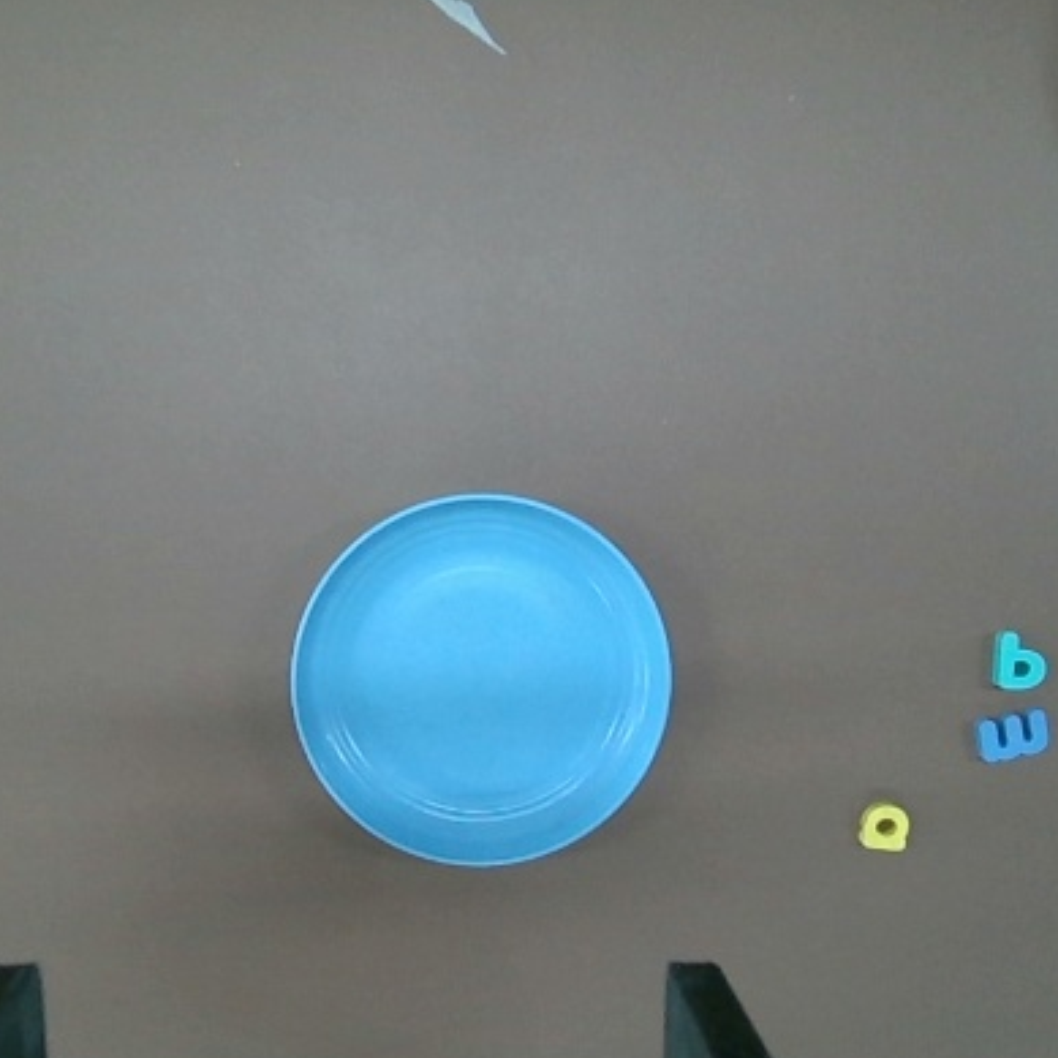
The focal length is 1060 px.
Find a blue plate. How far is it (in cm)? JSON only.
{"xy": [480, 673], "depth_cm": 56.7}
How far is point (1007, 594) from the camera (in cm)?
56.6
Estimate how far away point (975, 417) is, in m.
0.555
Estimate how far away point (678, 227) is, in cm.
54.4
